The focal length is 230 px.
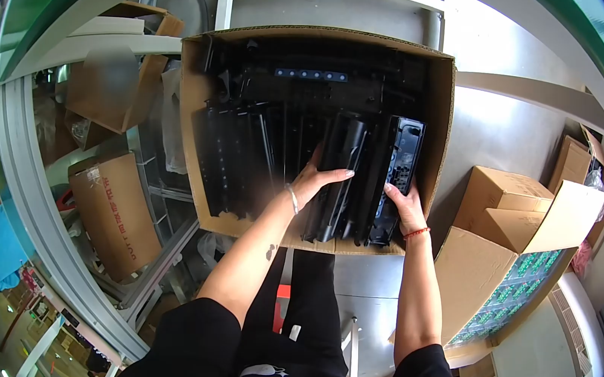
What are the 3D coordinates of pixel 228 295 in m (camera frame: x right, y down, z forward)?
(-0.098, 0.143, 0.274)

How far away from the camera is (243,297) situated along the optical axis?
29.5 cm

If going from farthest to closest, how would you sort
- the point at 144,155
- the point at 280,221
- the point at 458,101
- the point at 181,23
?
1. the point at 144,155
2. the point at 458,101
3. the point at 181,23
4. the point at 280,221

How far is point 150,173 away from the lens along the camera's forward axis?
871mm

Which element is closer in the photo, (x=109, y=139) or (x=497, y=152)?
(x=497, y=152)

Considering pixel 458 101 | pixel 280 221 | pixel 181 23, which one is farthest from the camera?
pixel 458 101

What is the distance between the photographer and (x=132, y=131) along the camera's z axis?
764 millimetres

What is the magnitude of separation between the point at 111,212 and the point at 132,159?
23.2 centimetres

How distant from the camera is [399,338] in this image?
30.5 centimetres

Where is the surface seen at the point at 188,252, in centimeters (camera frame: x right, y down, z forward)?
(-64.4, 36.4, 117.4)

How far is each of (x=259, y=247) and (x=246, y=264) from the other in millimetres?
32

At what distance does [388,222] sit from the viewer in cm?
43.5

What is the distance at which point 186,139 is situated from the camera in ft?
1.321

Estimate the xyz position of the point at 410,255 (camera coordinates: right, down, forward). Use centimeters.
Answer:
(19.6, 12.2, 37.4)

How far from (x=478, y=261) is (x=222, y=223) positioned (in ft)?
2.295

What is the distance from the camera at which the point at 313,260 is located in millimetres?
598

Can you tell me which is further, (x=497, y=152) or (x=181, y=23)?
(x=497, y=152)

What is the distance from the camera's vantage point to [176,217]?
1.194 meters

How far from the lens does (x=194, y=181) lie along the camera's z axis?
0.444m

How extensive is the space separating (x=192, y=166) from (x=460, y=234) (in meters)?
0.697

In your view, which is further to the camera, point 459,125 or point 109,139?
point 109,139

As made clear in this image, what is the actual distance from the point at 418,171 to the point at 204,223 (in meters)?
0.466

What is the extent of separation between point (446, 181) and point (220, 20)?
1.084 meters
